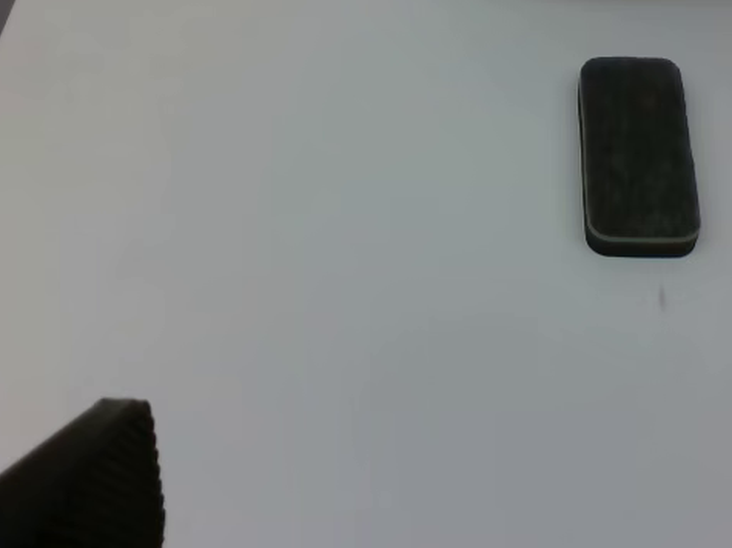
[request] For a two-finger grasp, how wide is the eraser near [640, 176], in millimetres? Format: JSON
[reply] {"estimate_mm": 51}
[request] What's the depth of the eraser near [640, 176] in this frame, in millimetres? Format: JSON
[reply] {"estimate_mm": 431}
